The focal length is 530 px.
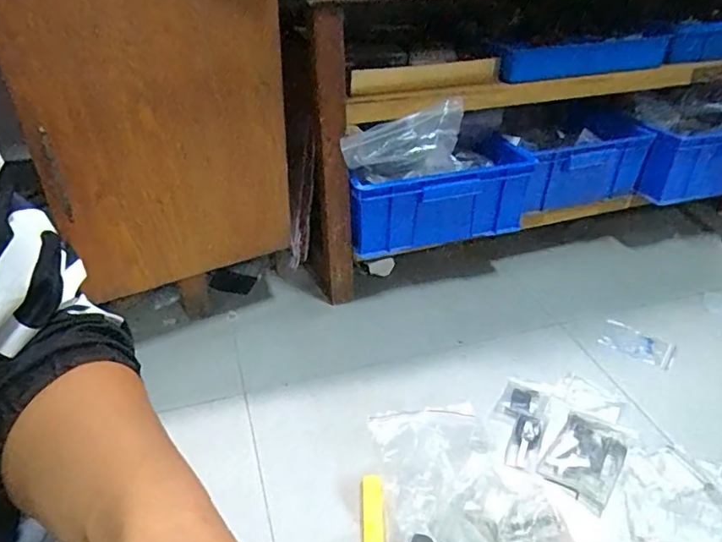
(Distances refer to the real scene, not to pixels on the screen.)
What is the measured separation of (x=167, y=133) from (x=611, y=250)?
93.8 centimetres

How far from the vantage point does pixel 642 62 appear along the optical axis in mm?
1061

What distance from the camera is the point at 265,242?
35.08 inches

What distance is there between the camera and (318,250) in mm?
1069

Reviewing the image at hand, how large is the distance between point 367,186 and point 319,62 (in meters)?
0.218

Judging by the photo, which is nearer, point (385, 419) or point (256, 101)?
point (385, 419)

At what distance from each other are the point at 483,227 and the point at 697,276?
466mm

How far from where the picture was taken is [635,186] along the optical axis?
44.44 inches

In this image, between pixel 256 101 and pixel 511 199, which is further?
pixel 511 199

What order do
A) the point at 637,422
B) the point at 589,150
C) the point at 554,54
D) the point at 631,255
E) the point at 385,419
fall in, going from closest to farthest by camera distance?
the point at 385,419 → the point at 637,422 → the point at 554,54 → the point at 589,150 → the point at 631,255

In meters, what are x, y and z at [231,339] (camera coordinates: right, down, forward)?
(-0.242, 0.128, 0.975)

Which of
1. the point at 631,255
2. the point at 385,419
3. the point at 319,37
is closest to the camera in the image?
the point at 385,419

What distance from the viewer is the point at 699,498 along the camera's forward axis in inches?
28.08

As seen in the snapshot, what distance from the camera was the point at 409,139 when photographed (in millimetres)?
863

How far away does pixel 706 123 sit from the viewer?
1208mm

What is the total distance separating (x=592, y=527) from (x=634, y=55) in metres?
0.853

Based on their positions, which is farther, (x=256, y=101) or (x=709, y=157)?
(x=709, y=157)

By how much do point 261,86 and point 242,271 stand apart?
0.438 metres

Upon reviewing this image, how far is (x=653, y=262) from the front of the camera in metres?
1.145

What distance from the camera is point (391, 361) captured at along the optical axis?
0.926 meters

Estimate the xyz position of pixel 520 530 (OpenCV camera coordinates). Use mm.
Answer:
(201, 328, 672)

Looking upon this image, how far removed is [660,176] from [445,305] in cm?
52.4

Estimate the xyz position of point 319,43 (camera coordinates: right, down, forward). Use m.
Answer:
(-0.058, -0.315, 0.743)
